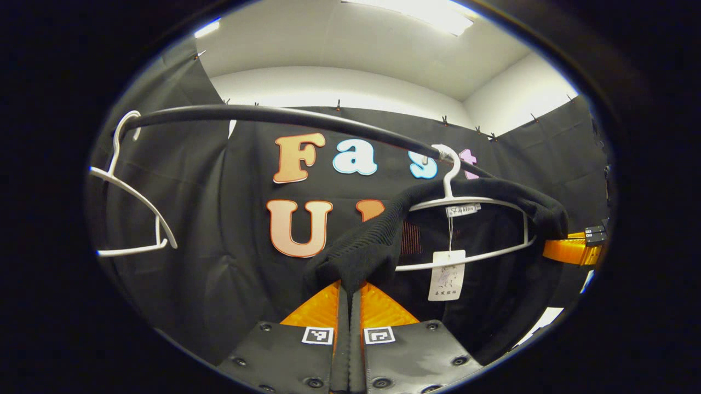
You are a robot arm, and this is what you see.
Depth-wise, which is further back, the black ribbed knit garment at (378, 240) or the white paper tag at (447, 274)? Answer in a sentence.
Comparing how far the black ribbed knit garment at (378, 240) and the white paper tag at (447, 274) are from the camera, the farther is the white paper tag.
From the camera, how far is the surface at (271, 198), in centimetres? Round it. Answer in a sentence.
Measured from the camera, the surface at (271, 198) is 76 centimetres away.
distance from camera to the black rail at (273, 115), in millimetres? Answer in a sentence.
The range from the camera to the black rail at (273, 115) is 122 millimetres.
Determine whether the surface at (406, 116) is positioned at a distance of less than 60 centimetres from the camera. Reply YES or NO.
NO.
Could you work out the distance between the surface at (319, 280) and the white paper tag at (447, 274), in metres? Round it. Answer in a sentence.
The actual distance between the surface at (319, 280) and the white paper tag at (447, 274) is close to 0.18 metres.
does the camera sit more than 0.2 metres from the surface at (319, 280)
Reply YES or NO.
NO.
